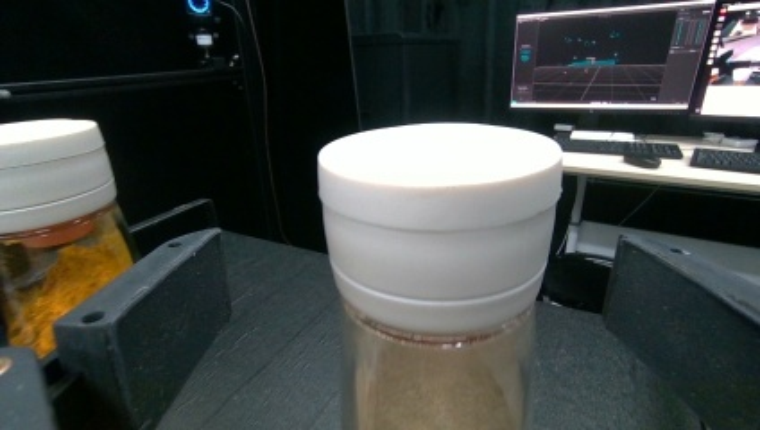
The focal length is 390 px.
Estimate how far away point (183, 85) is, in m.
1.087
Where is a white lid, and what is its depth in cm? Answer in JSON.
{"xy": [56, 174], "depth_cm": 14.7}
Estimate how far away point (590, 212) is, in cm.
190.9
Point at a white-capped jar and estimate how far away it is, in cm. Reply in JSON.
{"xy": [440, 192], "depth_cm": 6.7}
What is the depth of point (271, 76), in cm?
123.0
